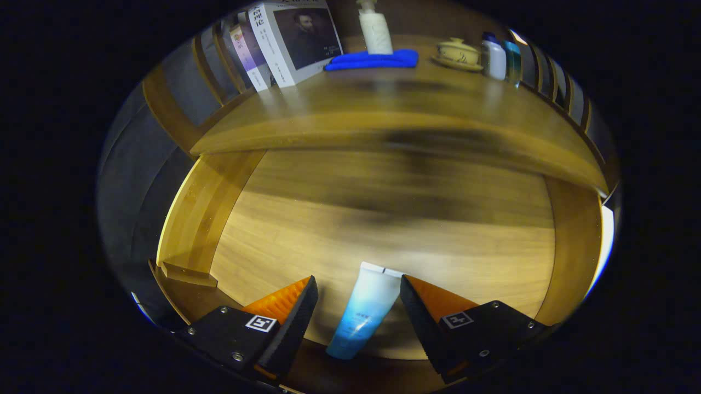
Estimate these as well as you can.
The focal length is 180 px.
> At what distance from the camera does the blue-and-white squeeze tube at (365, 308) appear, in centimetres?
13.0
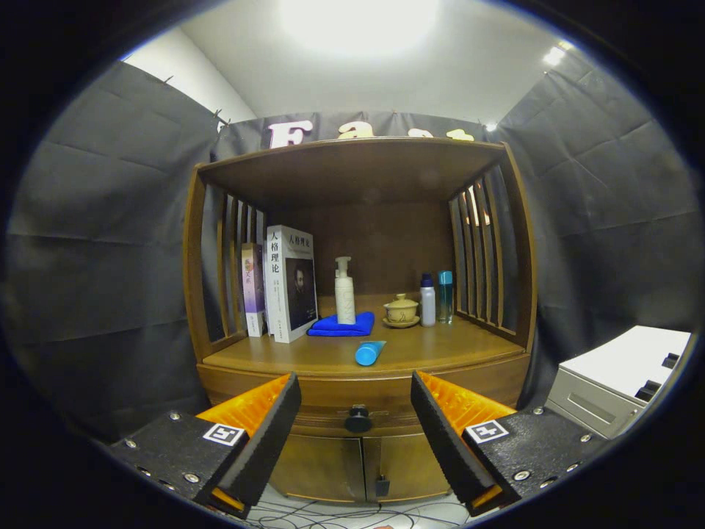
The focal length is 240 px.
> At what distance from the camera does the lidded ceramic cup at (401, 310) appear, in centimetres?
51.6
